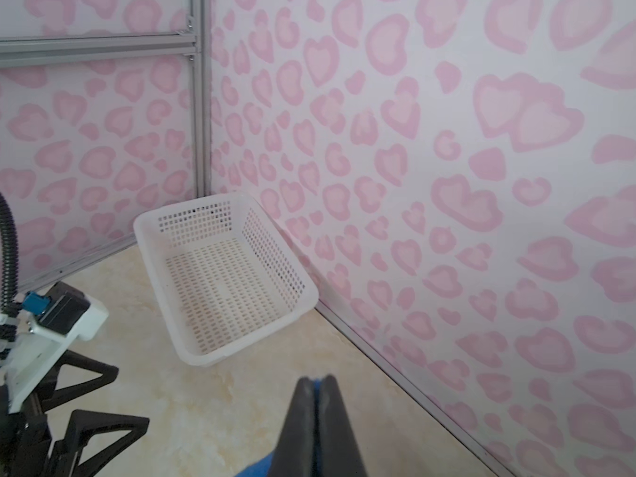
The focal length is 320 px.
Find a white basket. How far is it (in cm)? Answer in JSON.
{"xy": [230, 280], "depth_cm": 70.8}
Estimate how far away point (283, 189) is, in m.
0.69
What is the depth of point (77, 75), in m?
0.56
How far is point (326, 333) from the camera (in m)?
0.67
